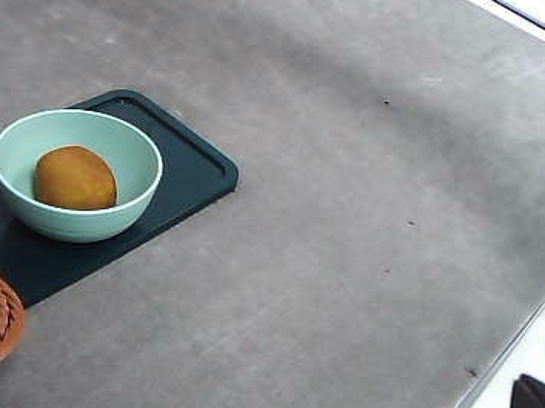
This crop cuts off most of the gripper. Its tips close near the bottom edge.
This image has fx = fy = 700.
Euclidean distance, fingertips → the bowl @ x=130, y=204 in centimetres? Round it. 39 cm
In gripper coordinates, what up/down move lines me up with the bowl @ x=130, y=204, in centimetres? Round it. down 9 cm
